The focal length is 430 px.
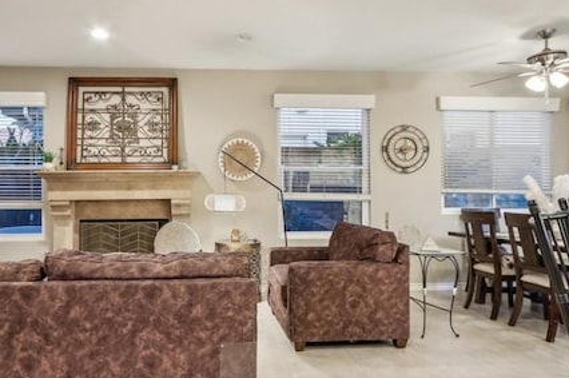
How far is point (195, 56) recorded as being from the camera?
14.6 feet

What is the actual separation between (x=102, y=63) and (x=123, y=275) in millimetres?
3553

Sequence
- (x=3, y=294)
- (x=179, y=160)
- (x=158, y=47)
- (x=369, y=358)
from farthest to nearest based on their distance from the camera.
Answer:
(x=179, y=160), (x=158, y=47), (x=369, y=358), (x=3, y=294)

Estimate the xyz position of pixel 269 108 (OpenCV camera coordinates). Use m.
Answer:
(-0.19, -0.94, 5.02)

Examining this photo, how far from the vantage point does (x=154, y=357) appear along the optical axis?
1.77 meters

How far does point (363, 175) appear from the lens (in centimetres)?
525

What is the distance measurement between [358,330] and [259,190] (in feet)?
7.41

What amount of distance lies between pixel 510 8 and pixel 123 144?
3.89m

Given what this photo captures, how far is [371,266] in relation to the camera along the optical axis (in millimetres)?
3179

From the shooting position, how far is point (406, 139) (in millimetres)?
5232

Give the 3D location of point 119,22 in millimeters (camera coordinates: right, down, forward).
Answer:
(-1385, -1398, 3486)

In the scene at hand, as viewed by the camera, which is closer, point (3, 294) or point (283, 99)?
point (3, 294)

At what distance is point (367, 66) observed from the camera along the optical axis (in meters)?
4.95

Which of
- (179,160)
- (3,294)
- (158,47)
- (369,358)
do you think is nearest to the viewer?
(3,294)

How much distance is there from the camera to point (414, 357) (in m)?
3.08

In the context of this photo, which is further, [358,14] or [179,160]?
[179,160]

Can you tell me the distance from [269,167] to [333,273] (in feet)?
7.04

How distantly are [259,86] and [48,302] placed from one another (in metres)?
3.78

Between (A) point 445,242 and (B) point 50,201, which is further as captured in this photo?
(A) point 445,242

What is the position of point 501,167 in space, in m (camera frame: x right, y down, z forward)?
(2.58, -0.25, 5.40)

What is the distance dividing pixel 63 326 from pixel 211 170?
10.9 ft

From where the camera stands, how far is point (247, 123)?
4982mm

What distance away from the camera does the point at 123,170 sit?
4.64 metres
